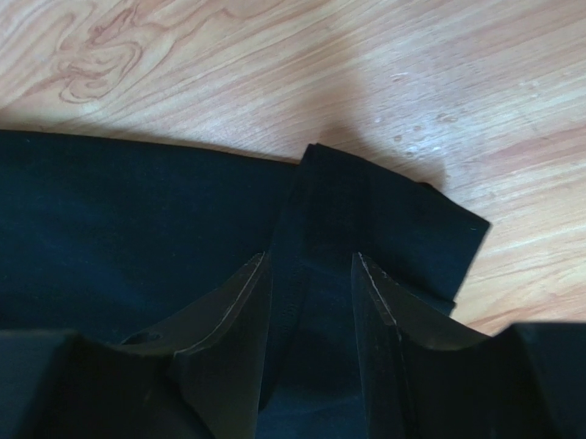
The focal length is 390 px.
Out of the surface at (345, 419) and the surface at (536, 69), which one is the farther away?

the surface at (345, 419)

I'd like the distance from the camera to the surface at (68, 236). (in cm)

around 20.3cm

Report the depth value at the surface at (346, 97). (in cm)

around 17.2cm

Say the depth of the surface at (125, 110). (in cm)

around 18.4cm

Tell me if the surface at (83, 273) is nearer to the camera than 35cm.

yes

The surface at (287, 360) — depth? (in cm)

around 22.5cm

